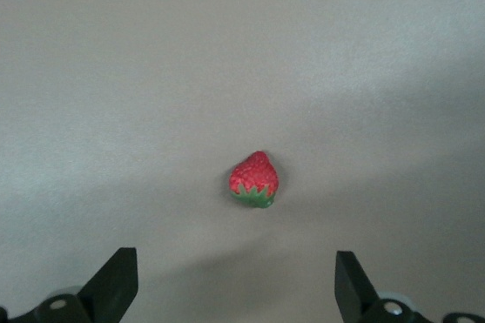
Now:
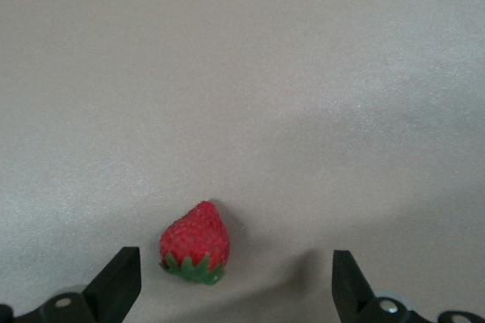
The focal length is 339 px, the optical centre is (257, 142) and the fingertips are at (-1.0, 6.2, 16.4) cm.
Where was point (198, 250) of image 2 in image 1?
[260, 182]
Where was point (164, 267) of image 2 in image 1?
[234, 193]
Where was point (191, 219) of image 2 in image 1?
[253, 162]
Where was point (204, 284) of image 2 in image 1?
[259, 207]
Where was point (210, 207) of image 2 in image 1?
[263, 155]
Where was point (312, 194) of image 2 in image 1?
[335, 150]
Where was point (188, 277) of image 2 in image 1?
[252, 200]
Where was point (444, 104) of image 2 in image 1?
[435, 90]
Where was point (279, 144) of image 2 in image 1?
[313, 112]
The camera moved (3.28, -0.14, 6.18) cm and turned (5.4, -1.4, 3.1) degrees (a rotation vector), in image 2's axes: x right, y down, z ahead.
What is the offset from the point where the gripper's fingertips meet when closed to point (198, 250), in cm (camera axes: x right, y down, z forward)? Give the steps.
Same point in image 1: (260, 182)
Lens distortion: small
Without the rotation = (260, 182) rotated by (-5.4, 1.4, -3.1) degrees = (271, 214)
Disparity in x = 271 - 198 = 73 px
Pixels from centre = 271 - 257 = 14 px
Depth = (focal length · move right - pixels from centre · move ahead) / disparity = (339 · 3.28 - 14 · 6.18) / 73 = (1111.92 - 86.52) / 73 = 1025.4 / 73 = 14.0 cm
Right of the camera = (x - centre x) · depth / focal length = (198 - 257) · 14.0 / 339 = -2.4 cm
Down from the camera = (y - centre y) · depth / focal length = (250 - 142) · 14.0 / 339 = 4.5 cm
Offset = (right, down, depth) - fingertips = (-2.4, 4.5, 14.0) - (-1.0, 6.2, 16.4) = (-1.4, -1.7, -2.4) cm
Between the fingers? no
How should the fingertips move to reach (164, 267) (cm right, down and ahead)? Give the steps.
Same point in image 1: (234, 193)
Lens distortion: small
Without the rotation = (234, 193) rotated by (-5.4, 1.4, -3.1) degrees = (246, 227)
Disparity in x = 246 - 164 = 82 px
Pixels from centre = 246 - 257 = -11 px
Depth = (focal length · move right - pixels from centre · move ahead) / disparity = (339 · 3.28 - (-11) · 6.18) / 82 = (1111.92 - (-67.98)) / 82 = 1179.9 / 82 = 14.4 cm
Right of the camera = (x - centre x) · depth / focal length = (164 - 257) · 14.4 / 339 = -4.0 cm
Down from the camera = (y - centre y) · depth / focal length = (267 - 142) · 14.4 / 339 = 5.3 cm
Offset = (right, down, depth) - fingertips = (-4.0, 5.3, 14.4) - (-1.0, 6.2, 16.4) = (-3.0, -0.9, -2.0) cm
Between the fingers? maybe
